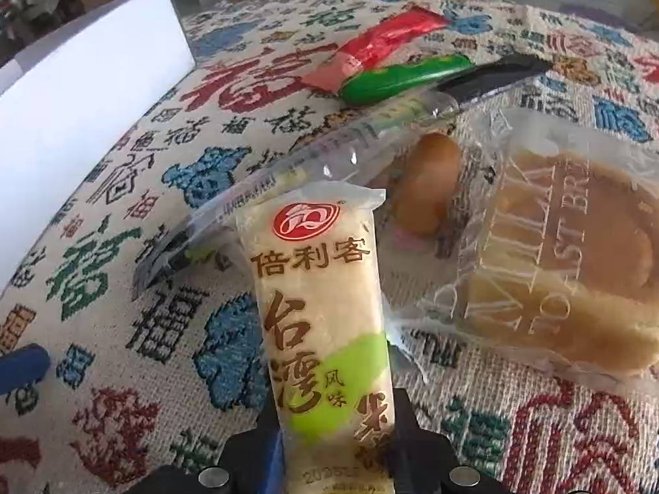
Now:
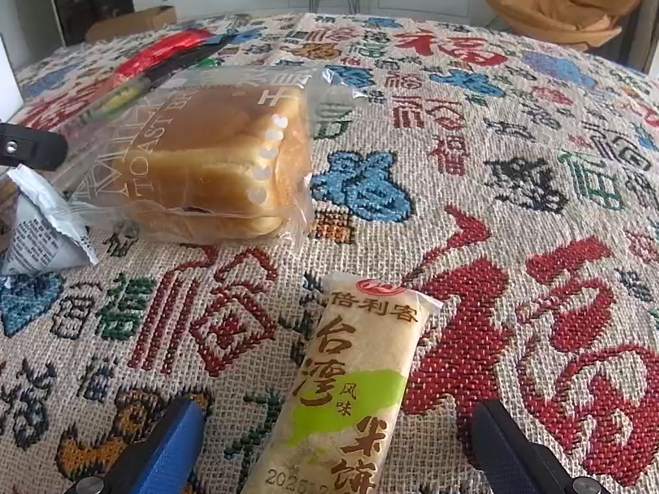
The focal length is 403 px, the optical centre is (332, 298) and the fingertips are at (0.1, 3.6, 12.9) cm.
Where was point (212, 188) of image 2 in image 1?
[624, 345]
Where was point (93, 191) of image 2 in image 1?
[463, 311]
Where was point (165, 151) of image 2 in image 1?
[584, 289]
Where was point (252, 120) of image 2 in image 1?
out of view
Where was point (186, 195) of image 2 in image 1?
[582, 341]
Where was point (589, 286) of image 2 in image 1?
out of view
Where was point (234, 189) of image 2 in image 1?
[647, 357]
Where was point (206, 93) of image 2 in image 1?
[599, 187]
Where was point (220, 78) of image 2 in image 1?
[594, 159]
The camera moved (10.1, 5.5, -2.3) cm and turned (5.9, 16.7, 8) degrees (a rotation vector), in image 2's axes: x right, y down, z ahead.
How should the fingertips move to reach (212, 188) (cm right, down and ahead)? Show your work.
In image 1: (624, 345)
Lens distortion: too large to triangulate
Estimated depth ≈ 13.6 cm
Right of the camera ≈ -4.3 cm
Down from the camera ≈ -3.9 cm
From the fingertips = (right, down, depth) - fingertips = (-4.3, -3.9, 13.6) - (0.1, 3.6, 12.9) = (-4.4, -7.5, 0.7) cm
Would closing now pinch that exact spot? no
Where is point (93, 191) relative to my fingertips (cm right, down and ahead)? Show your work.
In image 1: (463, 311)
Lens distortion: too large to triangulate
Estimated depth ≈ 14.1 cm
Right of the camera ≈ -9.9 cm
Down from the camera ≈ -4.4 cm
From the fingertips = (right, down, depth) - fingertips = (-9.9, -4.4, 14.1) - (0.1, 3.6, 12.9) = (-10.0, -8.0, 1.2) cm
Would closing now pinch that exact spot? no
